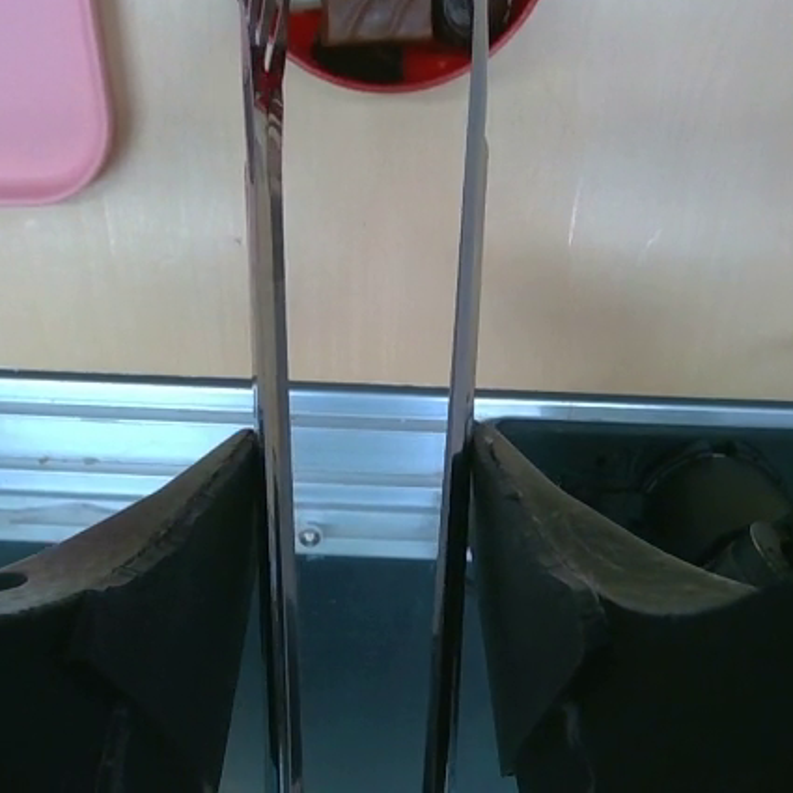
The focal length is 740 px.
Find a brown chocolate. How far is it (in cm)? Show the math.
Position in the image: (364, 10)
Edges: (324, 13), (430, 8)
Size in the image = √((430 - 324)² + (13 - 8)²) = 106 px
Real size ≈ 3.3 cm
Depth = focal length × real size / size in the image = 740 × 3.3 / 106 = 23.0 cm
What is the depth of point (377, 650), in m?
0.382
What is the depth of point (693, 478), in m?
0.311
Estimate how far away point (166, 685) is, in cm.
8.4
